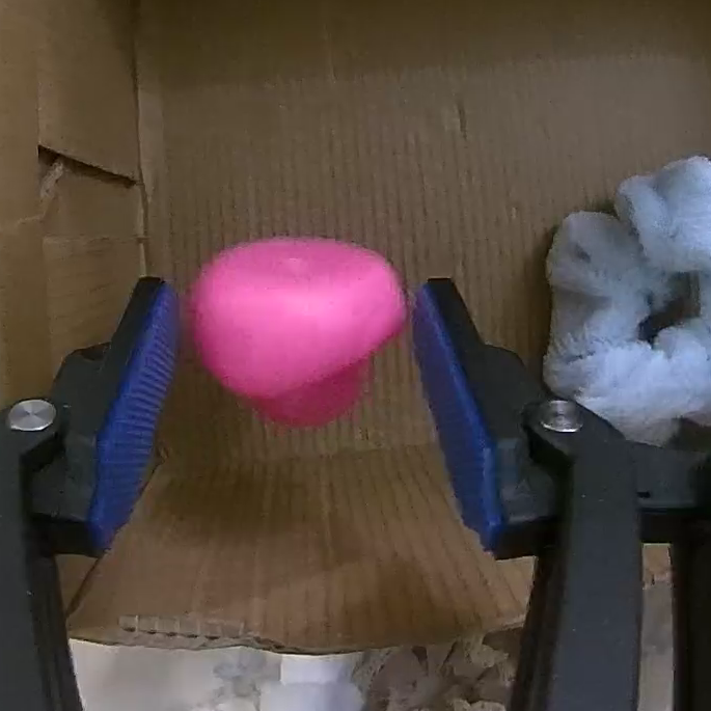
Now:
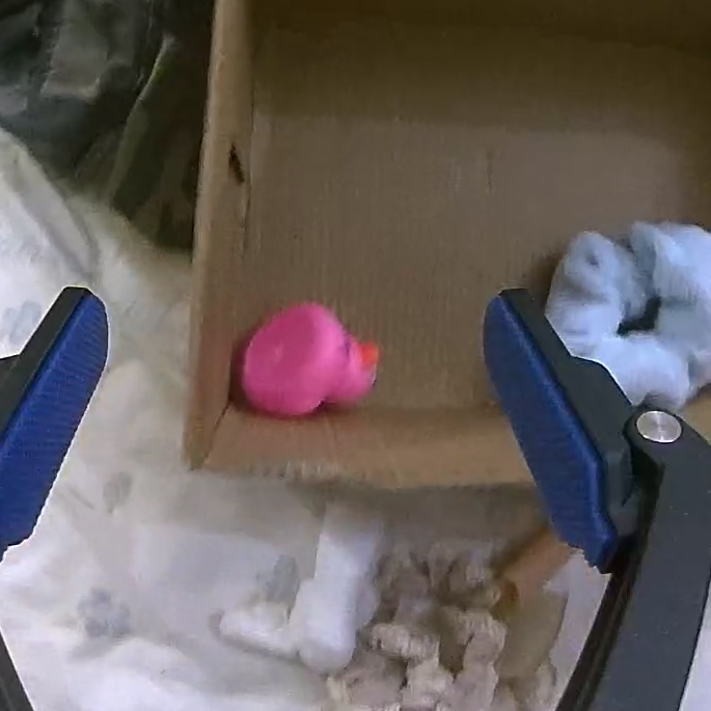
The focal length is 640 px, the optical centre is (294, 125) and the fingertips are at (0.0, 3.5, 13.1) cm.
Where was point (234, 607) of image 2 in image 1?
[197, 703]
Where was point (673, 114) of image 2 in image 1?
[694, 25]
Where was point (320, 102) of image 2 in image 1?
[227, 65]
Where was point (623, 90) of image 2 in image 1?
out of view
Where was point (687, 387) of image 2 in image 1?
out of view
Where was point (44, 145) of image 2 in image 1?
out of view
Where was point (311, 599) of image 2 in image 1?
[277, 708]
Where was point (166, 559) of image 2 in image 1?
[106, 663]
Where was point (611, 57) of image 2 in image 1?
out of view
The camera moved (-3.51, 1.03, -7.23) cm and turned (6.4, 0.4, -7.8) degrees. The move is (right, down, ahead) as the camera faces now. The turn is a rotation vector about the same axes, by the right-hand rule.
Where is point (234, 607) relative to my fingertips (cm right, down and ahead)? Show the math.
Same point in image 1: (197, 703)
Lens distortion: too large to triangulate
Estimated depth: about 19.1 cm
Right of the camera: about -2.3 cm
Down from the camera: about 18.2 cm
Offset = (right, down, depth) - fingertips = (-2.3, 18.2, 19.1) - (0.0, 3.5, 13.1) = (-2.3, 14.7, 6.0) cm
Is that point where the fingertips would close? no
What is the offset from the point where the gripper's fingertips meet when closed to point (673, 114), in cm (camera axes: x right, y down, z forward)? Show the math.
Same point in image 1: (694, 25)
Lens distortion: too large to triangulate
Estimated depth: about 28.5 cm
Right of the camera: about 19.2 cm
Down from the camera: about -0.6 cm
Offset = (right, down, depth) - fingertips = (19.2, -0.6, 28.5) - (0.0, 3.5, 13.1) = (19.2, -4.1, 15.4) cm
Is that point where the fingertips would close? no
